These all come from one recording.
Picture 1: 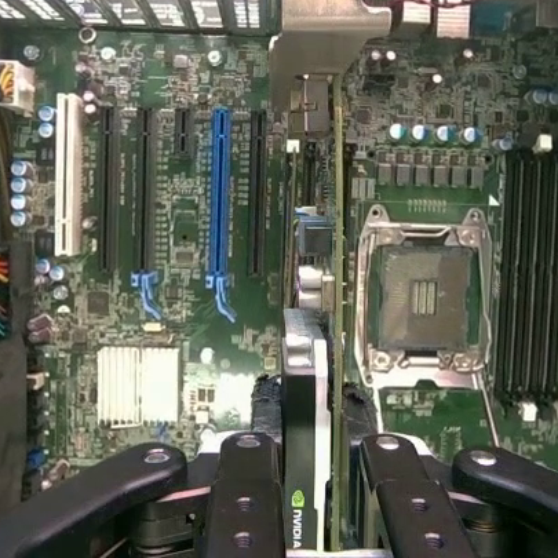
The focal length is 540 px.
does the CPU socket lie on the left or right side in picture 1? right
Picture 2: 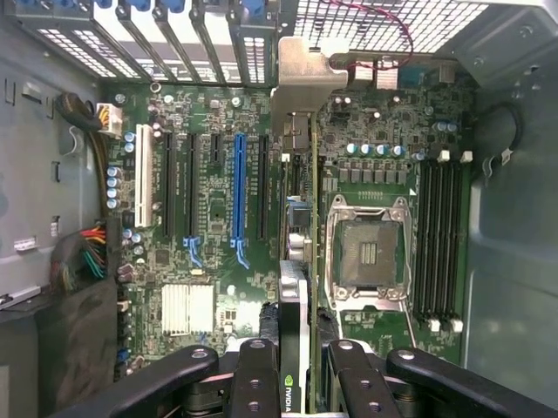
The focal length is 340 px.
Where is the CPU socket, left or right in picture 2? right
